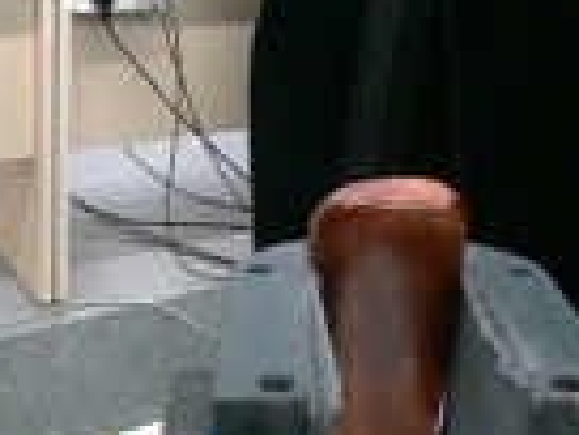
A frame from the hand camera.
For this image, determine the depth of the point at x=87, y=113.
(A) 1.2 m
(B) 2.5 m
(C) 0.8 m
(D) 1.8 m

D

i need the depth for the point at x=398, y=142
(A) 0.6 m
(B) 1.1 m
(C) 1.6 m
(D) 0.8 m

C

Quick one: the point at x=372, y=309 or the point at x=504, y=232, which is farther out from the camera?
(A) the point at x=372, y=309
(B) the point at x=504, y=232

B

